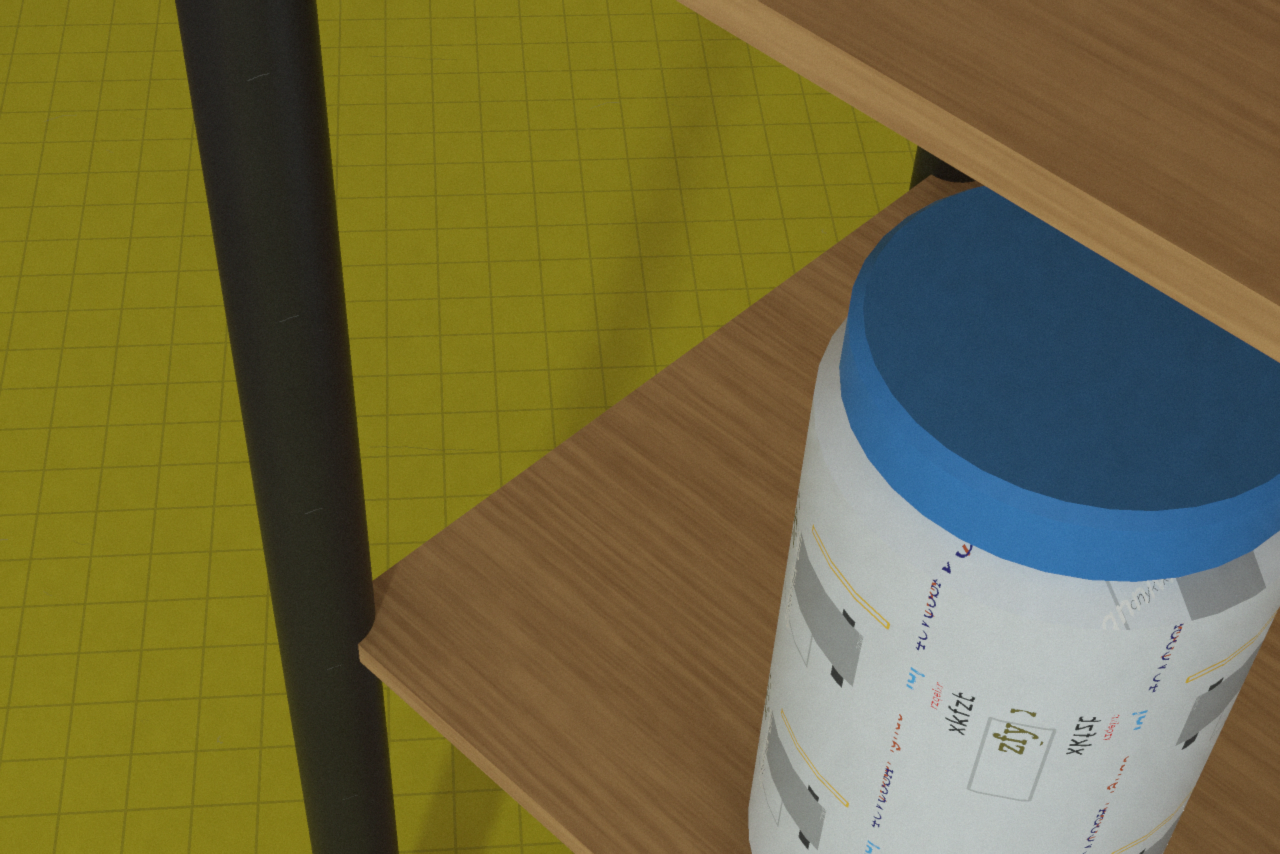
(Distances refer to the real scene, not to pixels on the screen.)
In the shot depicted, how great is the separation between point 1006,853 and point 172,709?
416mm

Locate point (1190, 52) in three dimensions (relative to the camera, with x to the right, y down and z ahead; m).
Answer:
(0.062, -0.042, 0.221)

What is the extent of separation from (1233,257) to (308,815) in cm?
33.5

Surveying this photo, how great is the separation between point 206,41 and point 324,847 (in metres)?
0.245

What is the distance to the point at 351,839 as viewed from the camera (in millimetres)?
478

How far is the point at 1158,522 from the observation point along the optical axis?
26.4 cm

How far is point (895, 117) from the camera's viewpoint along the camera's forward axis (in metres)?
0.218

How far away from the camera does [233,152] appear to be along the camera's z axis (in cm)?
31.8

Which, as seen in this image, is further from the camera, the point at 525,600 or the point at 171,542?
the point at 171,542

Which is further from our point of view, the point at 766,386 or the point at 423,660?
the point at 766,386

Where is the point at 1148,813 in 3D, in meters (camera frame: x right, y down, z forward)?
(0.084, 0.064, 0.322)

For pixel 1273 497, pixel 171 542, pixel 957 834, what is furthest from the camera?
pixel 171 542

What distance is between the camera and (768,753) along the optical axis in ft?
1.180

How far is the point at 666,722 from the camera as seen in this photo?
413 mm

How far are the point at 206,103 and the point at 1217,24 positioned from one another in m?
0.162

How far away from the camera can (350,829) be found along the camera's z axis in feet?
1.558

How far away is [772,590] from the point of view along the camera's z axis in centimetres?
43.8
